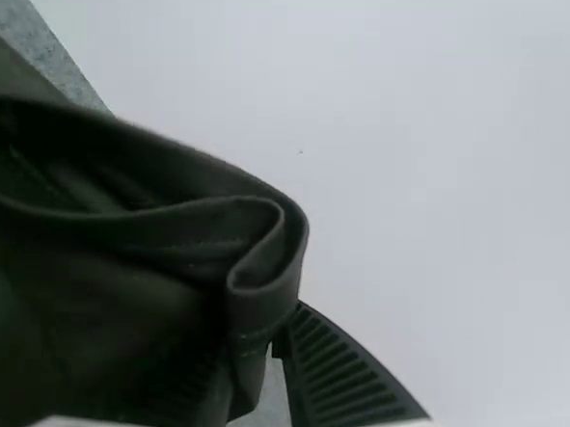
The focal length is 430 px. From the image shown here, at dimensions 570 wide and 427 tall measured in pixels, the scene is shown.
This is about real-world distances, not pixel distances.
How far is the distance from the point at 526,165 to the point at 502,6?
5.01 inches

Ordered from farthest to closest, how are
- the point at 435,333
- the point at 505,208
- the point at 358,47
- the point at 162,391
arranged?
the point at 435,333 → the point at 505,208 → the point at 358,47 → the point at 162,391

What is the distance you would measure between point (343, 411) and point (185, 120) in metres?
0.324

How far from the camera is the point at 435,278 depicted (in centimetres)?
41.9

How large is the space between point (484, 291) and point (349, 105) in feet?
0.748

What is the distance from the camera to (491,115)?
13.37 inches

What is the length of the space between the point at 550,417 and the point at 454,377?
0.119 meters

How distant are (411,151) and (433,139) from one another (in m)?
0.020

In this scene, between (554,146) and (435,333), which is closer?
(554,146)

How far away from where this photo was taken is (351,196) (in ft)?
1.272

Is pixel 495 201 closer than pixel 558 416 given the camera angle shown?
Yes

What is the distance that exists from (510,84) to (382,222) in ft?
0.493

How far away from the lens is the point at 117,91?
1.190 feet

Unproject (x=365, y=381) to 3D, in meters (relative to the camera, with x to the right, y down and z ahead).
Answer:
(0.017, 0.035, 0.091)

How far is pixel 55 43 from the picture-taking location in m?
0.342

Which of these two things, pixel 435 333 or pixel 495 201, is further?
pixel 435 333

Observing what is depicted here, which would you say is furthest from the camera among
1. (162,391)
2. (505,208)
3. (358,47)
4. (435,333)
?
(435,333)

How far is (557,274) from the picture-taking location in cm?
40.2

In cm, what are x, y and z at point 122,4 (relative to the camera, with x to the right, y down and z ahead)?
(-12.2, -15.7, 33.2)

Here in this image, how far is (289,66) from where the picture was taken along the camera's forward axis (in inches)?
13.33

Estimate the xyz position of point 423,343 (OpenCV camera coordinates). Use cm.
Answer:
(15.1, 14.1, 46.7)

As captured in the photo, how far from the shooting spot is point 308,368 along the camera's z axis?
0.315ft

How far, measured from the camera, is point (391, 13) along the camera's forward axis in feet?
1.019
